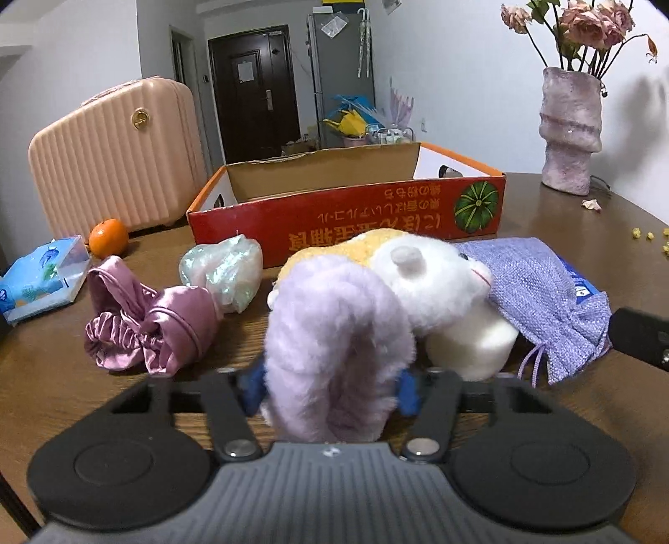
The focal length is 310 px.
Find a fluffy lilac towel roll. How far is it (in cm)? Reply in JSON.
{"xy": [340, 342], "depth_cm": 10.2}
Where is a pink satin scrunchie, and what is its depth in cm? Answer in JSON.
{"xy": [166, 329], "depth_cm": 16.1}
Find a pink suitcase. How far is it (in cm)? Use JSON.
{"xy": [124, 157], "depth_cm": 35.0}
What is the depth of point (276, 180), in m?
0.462
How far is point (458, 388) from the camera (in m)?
0.086
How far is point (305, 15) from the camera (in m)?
3.199
